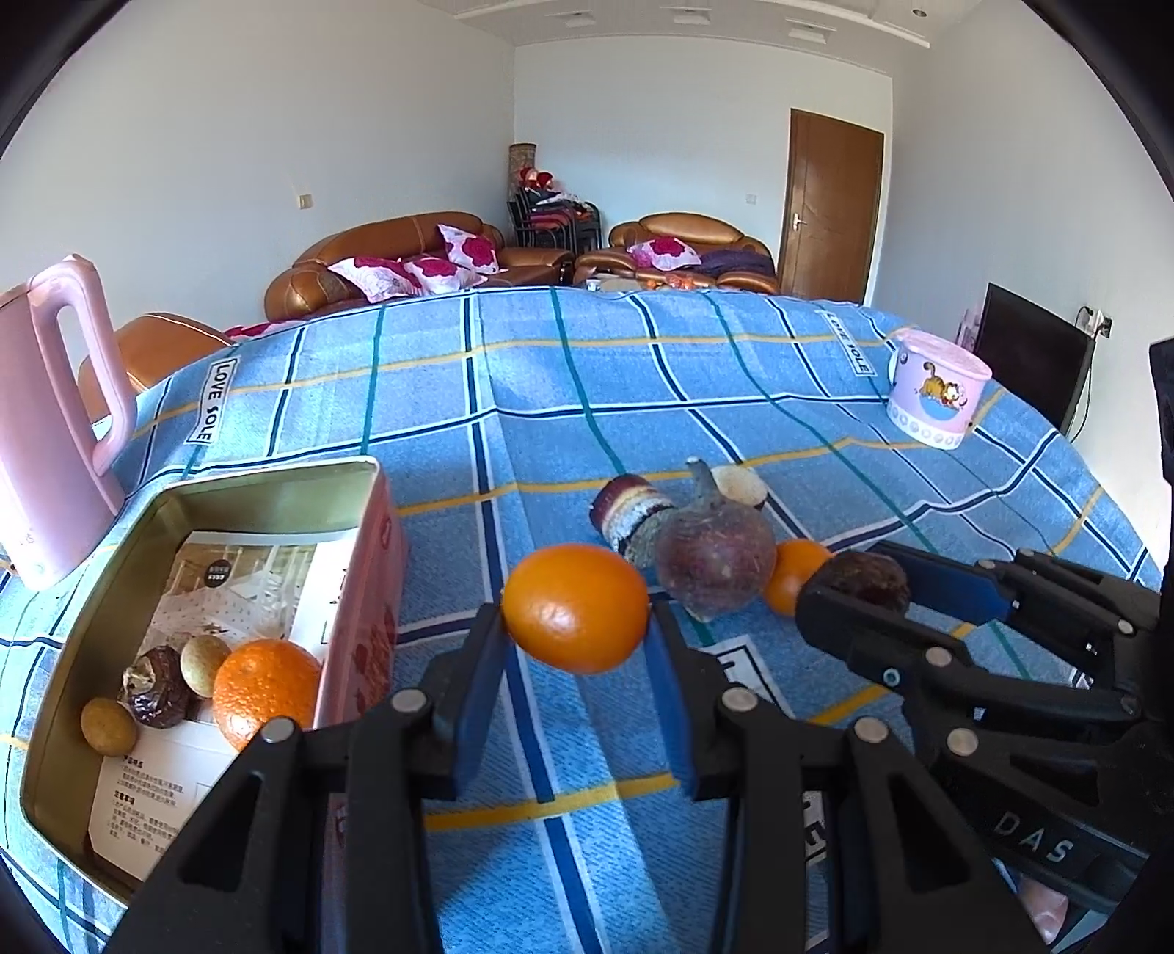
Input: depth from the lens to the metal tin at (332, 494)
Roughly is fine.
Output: 19cm
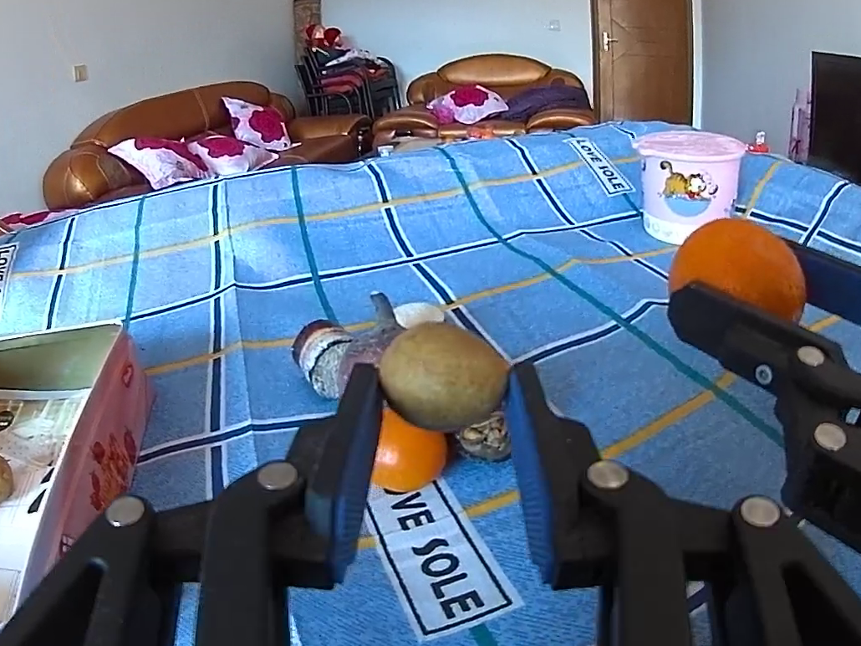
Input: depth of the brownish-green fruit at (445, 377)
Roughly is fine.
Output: 11cm
